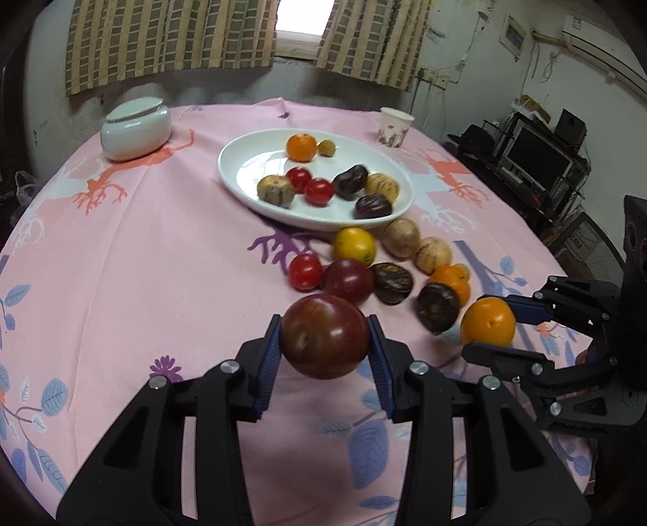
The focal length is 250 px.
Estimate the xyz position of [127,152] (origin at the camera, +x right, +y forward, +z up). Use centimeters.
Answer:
(-31.1, 27.7, 16.6)

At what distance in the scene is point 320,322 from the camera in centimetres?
9.6

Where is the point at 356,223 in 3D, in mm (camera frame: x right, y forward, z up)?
(30, 222, 30)

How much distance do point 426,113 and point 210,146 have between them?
1232 millimetres

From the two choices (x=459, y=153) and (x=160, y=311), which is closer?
(x=160, y=311)

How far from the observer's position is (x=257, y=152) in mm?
333

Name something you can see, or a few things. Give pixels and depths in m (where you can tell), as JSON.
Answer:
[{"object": "white oval plate", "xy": [251, 162], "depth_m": 0.316}, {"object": "orange-yellow tomato", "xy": [488, 327], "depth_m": 0.116}, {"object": "dark red tomato", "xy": [324, 340], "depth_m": 0.092}, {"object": "pale lidded jar", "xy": [136, 128], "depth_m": 0.263}, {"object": "paper cup", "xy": [395, 126], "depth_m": 0.436}, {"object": "monitor", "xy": [538, 162]}]

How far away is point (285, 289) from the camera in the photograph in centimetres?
20.1

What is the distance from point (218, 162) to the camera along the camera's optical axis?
0.25 metres

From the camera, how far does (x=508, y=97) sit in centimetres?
107.8

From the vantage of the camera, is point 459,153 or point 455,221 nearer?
point 455,221

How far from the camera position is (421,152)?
514 mm

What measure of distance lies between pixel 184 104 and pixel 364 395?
1.13 m

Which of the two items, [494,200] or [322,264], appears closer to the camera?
[322,264]

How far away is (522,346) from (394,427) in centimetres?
18.7

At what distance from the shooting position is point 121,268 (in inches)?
6.64

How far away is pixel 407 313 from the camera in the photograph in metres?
0.21

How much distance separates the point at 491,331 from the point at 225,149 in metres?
0.33
